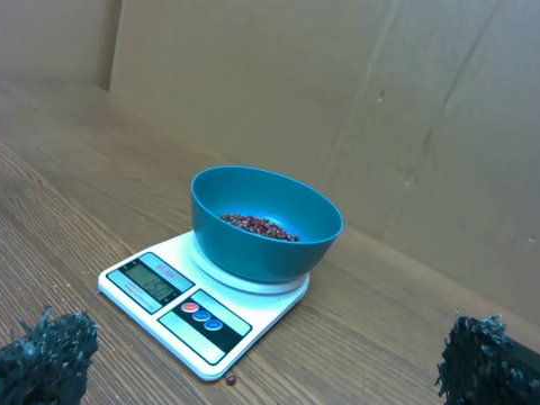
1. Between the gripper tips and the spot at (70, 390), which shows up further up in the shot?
The gripper tips are further up in the shot.
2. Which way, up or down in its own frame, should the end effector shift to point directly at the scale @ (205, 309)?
It's down in the gripper's frame.
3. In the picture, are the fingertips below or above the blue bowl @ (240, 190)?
The fingertips appear below the blue bowl @ (240, 190) in the picture.
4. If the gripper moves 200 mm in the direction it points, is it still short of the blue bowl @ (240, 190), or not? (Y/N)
Y
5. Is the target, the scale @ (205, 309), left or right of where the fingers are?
For the scale @ (205, 309), it's left.
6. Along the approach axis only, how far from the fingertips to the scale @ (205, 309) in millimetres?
Looks like 194 mm.
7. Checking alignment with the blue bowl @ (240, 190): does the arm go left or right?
Left for the blue bowl @ (240, 190).
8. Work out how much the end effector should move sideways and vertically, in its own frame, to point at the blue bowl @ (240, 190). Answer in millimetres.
It's 45 mm left and 110 mm down.
